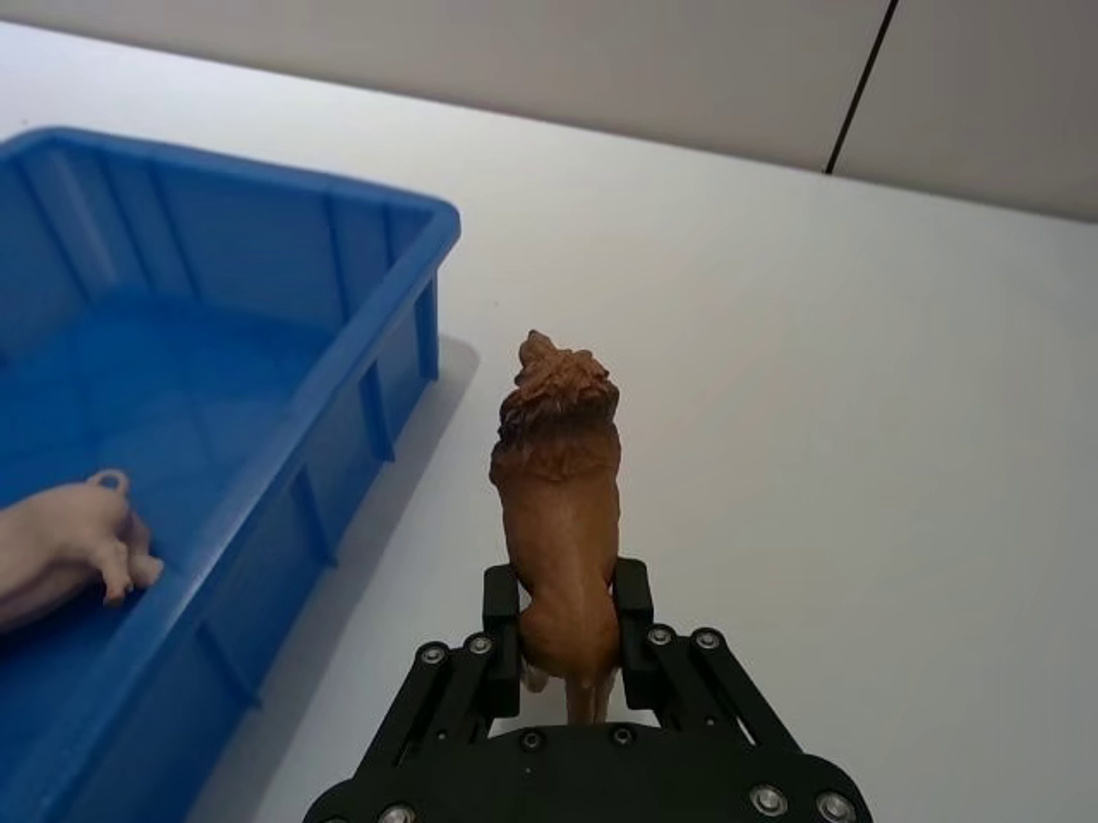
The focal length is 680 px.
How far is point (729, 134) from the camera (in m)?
0.46
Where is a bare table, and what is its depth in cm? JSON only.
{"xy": [858, 309], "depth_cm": 34.6}
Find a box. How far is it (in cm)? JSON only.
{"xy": [369, 367], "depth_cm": 21.0}
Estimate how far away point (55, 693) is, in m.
0.19
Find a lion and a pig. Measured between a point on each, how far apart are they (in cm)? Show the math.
Lion: pixel (558, 465), depth ≈ 16.7 cm
Pig: pixel (60, 549), depth ≈ 19.1 cm
Offset in the image plane ≈ 14.4 cm
Depth offset = 19.1 - 16.7 = 2.4 cm
Total distance = sqrt(offset in the image plane^2 + depth offset^2) = sqrt(14.4^2 + 2.4^2) = 14.6 cm
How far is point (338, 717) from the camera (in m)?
0.19
